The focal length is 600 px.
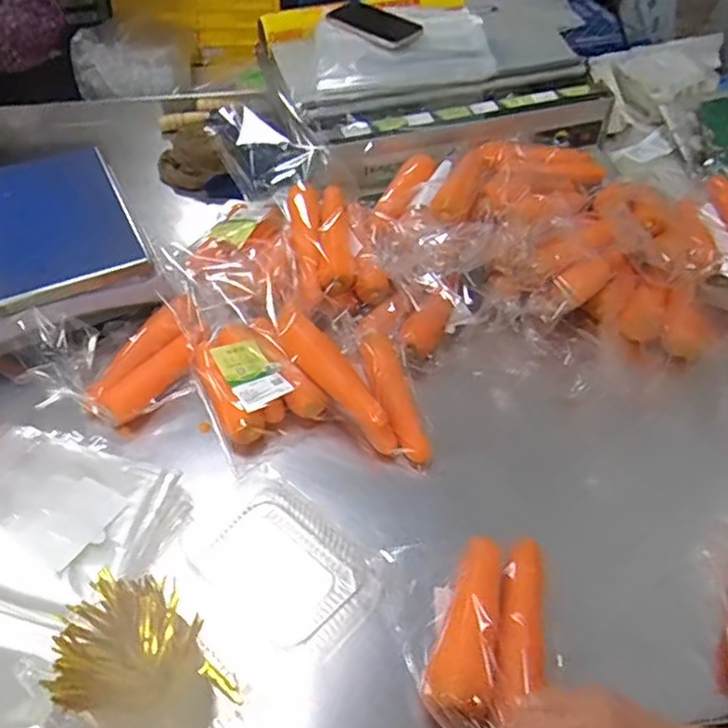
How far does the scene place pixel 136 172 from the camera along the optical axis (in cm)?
156.2

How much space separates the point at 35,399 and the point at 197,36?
1.25m

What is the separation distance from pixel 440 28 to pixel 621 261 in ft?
1.83

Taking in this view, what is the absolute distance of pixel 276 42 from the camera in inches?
42.34

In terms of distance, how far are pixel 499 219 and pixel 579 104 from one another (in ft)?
1.26

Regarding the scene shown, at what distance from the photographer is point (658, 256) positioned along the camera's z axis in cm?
81.2

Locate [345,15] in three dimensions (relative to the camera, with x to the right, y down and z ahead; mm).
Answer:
(-35, -604, 1106)

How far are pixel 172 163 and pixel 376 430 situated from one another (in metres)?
0.67

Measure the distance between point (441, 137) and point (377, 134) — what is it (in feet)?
0.39

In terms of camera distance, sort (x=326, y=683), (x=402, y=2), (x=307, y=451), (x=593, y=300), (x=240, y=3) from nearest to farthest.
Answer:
(x=326, y=683)
(x=307, y=451)
(x=593, y=300)
(x=402, y=2)
(x=240, y=3)

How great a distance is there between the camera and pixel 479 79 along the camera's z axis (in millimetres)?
997

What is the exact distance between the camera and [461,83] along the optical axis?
99.3cm

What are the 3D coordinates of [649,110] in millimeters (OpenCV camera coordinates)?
(561, -495, 1266)

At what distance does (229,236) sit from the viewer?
0.90 meters

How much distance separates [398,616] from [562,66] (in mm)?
945

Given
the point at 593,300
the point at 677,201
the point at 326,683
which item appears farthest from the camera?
the point at 677,201

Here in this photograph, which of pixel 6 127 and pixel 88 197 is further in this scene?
pixel 6 127

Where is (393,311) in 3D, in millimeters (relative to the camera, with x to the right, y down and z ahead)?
(37, -65, 780)

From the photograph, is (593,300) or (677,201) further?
(677,201)

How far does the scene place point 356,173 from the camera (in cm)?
90.6

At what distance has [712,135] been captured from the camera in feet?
3.71

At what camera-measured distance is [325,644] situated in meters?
0.55

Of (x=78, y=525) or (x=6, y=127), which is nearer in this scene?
(x=78, y=525)
